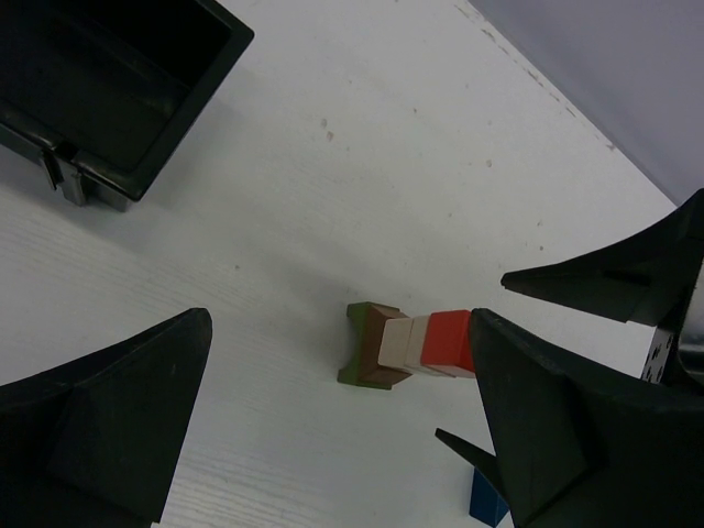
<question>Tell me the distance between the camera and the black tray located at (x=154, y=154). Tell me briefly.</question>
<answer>That's 8.0 inches.</answer>
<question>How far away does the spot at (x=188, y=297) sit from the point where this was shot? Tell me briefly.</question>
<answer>Looks like 10.8 inches.</answer>
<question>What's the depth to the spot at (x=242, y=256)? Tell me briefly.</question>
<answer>Estimated at 11.7 inches.</answer>
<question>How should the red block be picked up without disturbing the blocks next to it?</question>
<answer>Grip its sides gently and move slowly.</answer>
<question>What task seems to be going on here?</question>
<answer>Robot grippers seem to be stacking or unstacking coloured blocks on a white table.</answer>
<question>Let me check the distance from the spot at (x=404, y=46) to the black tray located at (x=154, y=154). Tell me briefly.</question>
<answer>Estimated: 11.2 inches.</answer>
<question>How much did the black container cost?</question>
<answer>Can't tell from the photo.</answer>
